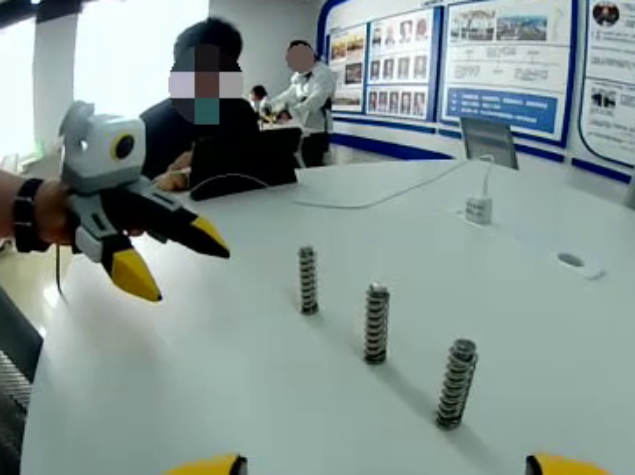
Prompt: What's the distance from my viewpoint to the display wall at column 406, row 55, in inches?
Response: around 120.6 inches

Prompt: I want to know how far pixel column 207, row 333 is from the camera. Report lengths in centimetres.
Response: around 28.2 centimetres

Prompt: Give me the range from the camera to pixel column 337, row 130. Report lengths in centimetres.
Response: around 441.0 centimetres

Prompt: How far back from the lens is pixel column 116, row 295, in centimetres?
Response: around 34.7 centimetres

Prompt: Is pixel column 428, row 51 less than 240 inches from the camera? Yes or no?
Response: yes

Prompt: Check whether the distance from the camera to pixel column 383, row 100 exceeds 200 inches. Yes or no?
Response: no

